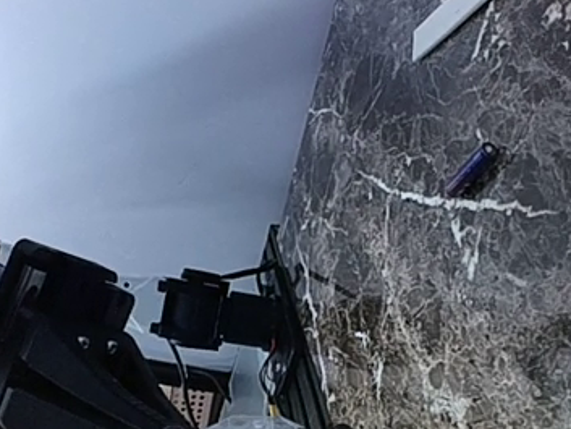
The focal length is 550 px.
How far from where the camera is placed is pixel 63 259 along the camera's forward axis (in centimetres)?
23.3

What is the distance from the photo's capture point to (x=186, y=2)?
0.703 meters

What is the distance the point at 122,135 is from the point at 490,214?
59.5 cm

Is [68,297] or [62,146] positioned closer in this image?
[68,297]

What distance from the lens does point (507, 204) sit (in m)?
0.263

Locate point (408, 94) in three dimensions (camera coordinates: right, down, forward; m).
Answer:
(0.094, -0.090, 0.409)

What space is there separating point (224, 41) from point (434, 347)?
548 mm

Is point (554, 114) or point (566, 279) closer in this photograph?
point (566, 279)

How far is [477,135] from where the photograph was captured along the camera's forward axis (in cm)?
29.9

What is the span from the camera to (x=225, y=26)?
2.358ft

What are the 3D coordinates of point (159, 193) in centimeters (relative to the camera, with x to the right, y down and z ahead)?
(-18.3, -3.0, 79.0)

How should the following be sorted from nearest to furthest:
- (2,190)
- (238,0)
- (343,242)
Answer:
1. (343,242)
2. (238,0)
3. (2,190)

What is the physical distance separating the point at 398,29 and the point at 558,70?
9.45 inches

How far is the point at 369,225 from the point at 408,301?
10.7 cm

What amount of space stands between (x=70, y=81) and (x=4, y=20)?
13.5 centimetres

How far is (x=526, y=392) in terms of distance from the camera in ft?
0.717

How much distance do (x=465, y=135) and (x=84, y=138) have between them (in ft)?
1.931

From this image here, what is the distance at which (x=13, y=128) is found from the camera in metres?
0.731

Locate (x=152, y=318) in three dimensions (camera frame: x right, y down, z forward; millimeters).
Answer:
(-142, 113, 580)

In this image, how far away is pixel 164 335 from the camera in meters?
0.581

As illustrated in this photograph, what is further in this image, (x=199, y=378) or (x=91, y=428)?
(x=199, y=378)

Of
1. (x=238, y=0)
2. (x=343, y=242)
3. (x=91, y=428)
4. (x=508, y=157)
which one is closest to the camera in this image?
(x=91, y=428)

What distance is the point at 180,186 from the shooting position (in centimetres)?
79.1
